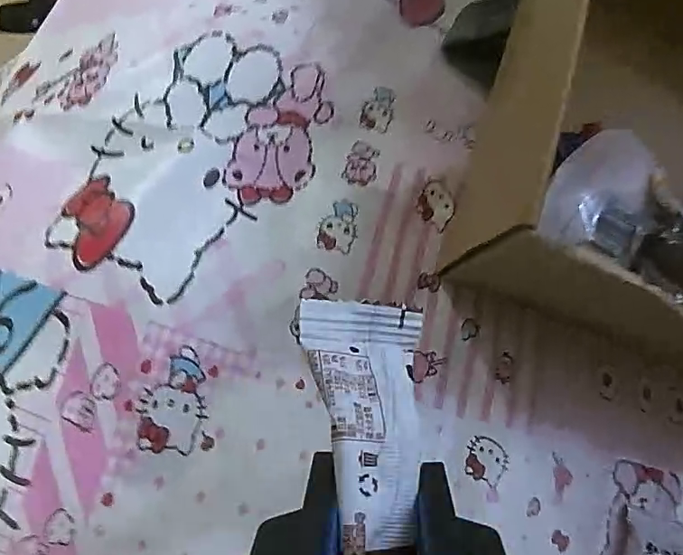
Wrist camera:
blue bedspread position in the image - not visible
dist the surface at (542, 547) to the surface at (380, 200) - 157 mm
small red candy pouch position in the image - not in view
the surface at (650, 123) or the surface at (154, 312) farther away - the surface at (650, 123)
